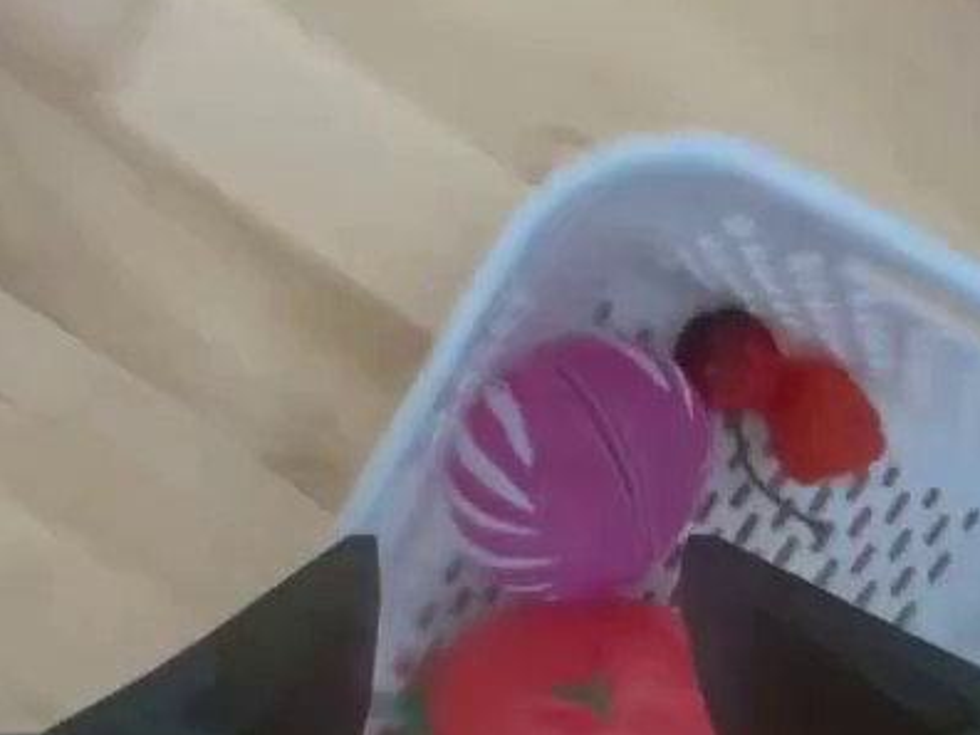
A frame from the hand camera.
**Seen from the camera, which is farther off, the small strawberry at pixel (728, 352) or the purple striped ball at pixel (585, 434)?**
small strawberry

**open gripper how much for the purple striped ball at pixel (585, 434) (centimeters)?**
5.0

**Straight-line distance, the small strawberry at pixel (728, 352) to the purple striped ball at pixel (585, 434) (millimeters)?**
47

